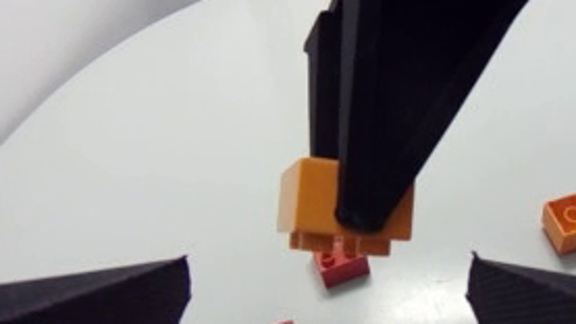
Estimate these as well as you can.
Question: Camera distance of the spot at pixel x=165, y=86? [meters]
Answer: approx. 0.581 meters

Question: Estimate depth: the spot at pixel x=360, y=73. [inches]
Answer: approx. 4.3 inches

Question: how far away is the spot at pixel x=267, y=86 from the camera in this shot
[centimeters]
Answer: approx. 51.7 centimeters

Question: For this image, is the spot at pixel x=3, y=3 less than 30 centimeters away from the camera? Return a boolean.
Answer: false

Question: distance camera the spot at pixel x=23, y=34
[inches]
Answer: approx. 24.9 inches

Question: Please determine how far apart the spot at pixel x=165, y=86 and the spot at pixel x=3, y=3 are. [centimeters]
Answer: approx. 30.7 centimeters

